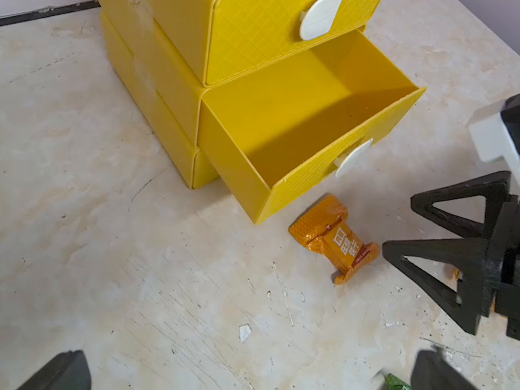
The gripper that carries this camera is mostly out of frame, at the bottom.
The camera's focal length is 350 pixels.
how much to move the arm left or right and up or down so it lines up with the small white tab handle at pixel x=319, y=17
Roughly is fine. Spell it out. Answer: Right by fifty-six millimetres and up by sixty-seven millimetres
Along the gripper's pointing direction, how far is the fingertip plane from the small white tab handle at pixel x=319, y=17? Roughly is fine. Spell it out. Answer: Two hundred thirteen millimetres
